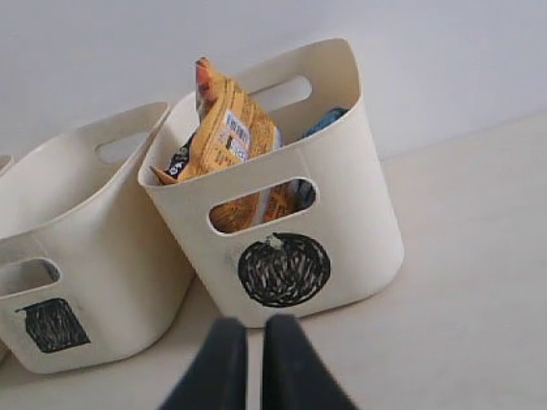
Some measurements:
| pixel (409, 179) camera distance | 24.5 in |
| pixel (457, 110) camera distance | 25.4 in |
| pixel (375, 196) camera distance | 18.4 in |
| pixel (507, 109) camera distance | 25.2 in |
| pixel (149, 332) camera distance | 21.2 in |
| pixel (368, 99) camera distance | 25.6 in |
